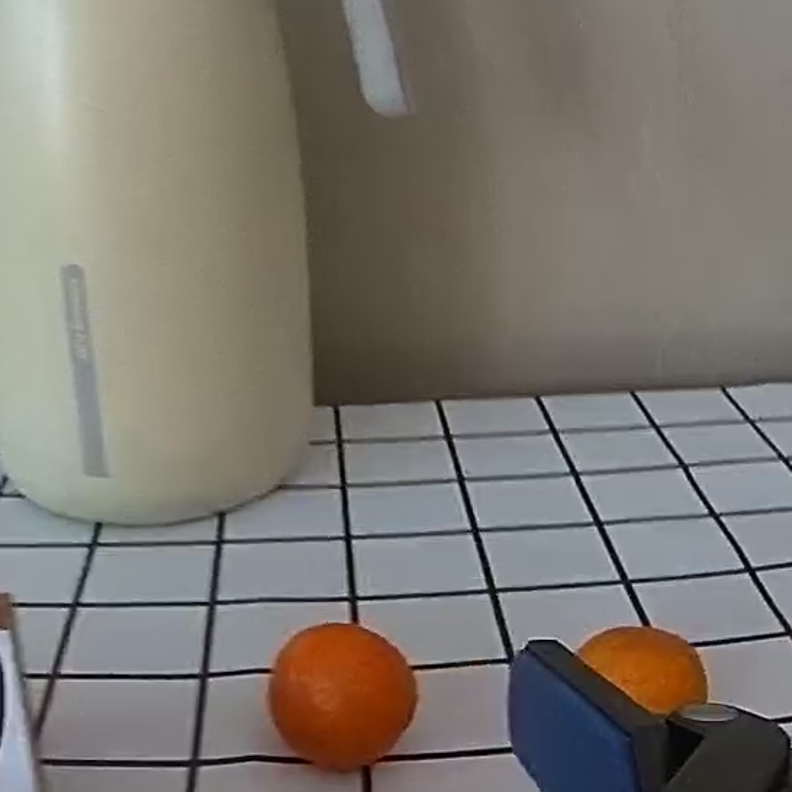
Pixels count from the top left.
> How far is the wrinkled orange fruit at (343, 695) located from the tall cream thermos jug at (132, 190)? Answer in centimetres. Format: JSON
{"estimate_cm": 18.8}
> Tell me if the wrinkled orange fruit at (343, 695) is wider than 7 centimetres. Format: JSON
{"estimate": false}
> Is the tall cream thermos jug farther from the camera than the wrinkled orange fruit at (343, 695), or is it the other way around? Format: JSON
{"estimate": "tall cream thermos jug"}
